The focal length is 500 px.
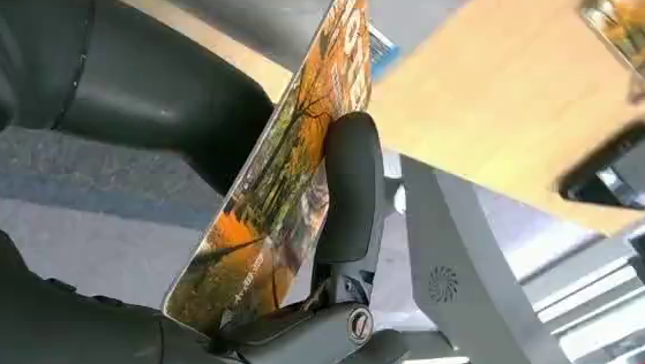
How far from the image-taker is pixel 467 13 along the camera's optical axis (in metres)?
0.22

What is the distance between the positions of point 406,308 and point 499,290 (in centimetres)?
169.0

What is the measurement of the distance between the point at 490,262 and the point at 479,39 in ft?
3.60

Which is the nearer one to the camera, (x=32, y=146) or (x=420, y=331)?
(x=32, y=146)

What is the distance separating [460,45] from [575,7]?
0.06m

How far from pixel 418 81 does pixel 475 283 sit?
1.01m

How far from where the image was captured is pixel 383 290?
8.160ft

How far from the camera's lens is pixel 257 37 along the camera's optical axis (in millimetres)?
163

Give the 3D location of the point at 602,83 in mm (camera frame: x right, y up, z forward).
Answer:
(166, 58, 299)

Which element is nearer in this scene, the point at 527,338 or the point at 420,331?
the point at 527,338

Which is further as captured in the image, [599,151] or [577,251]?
[577,251]

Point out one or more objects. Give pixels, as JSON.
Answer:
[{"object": "card", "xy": [291, 154]}]

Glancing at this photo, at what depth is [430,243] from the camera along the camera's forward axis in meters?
1.26

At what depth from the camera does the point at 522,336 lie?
1.10 meters

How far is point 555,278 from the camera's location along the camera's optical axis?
2.91m

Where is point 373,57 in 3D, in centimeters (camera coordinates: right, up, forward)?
(1.8, 4.4, 18.0)

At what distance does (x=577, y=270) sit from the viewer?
2838mm

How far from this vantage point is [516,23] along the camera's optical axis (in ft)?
0.77
